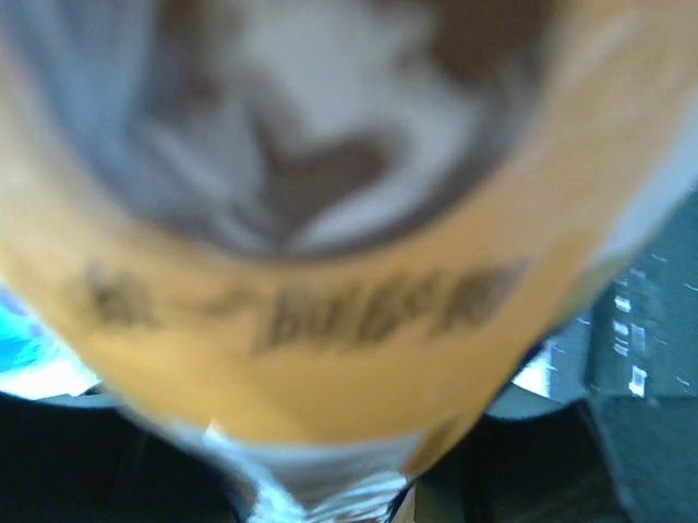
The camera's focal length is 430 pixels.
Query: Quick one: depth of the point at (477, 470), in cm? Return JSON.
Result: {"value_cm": 6.3}
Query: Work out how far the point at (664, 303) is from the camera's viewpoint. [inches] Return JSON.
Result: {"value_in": 9.0}
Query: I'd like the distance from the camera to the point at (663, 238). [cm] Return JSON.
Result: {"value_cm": 23.1}
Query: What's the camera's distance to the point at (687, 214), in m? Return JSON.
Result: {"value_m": 0.230}
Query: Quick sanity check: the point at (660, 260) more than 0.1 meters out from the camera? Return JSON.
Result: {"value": true}
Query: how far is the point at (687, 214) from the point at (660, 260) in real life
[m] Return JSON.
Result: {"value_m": 0.029}
